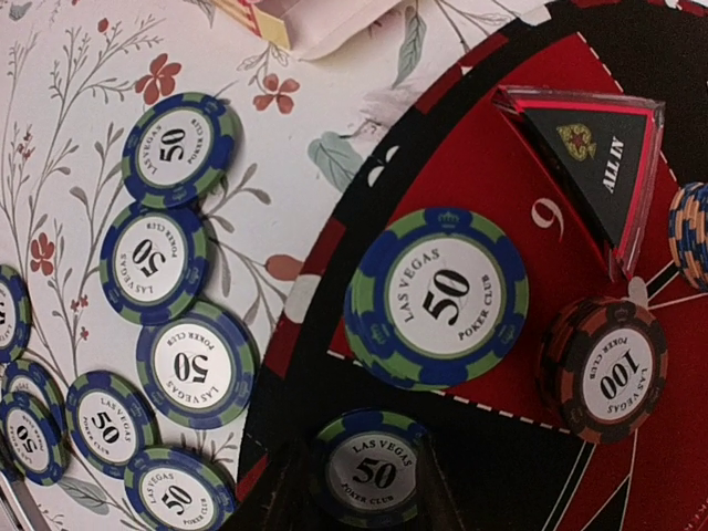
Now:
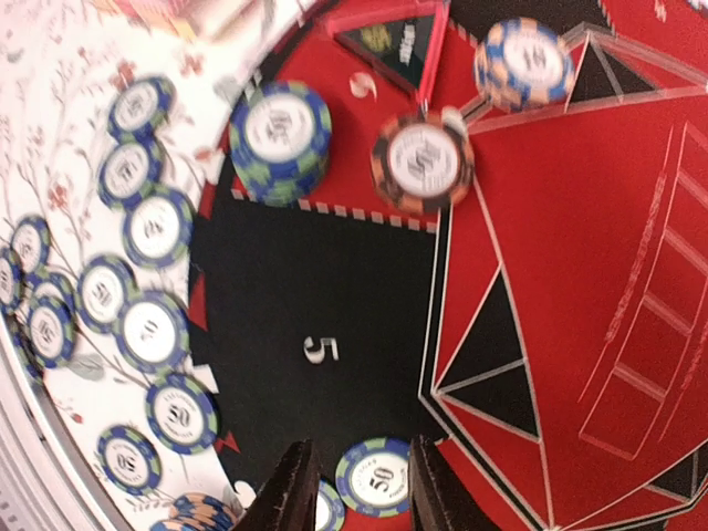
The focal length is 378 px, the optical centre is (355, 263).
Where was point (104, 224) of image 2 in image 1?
[110, 328]
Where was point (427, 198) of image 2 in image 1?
[608, 426]
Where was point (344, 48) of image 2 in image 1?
[526, 135]
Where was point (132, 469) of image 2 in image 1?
out of view
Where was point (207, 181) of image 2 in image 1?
[285, 315]
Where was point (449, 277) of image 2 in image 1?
[581, 487]
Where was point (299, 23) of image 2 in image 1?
[461, 70]
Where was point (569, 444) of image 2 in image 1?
out of view
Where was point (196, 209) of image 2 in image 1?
[261, 356]
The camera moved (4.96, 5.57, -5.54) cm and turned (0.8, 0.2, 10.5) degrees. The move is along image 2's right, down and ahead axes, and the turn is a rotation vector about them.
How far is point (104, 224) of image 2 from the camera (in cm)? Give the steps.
Match in image 1: (110, 328)
Lens distortion: too large to triangulate
Estimated depth ≈ 15.9 cm
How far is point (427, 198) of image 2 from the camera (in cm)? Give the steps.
Match in image 1: (608, 426)
Lens distortion: too large to triangulate
Estimated depth ≈ 13.5 cm
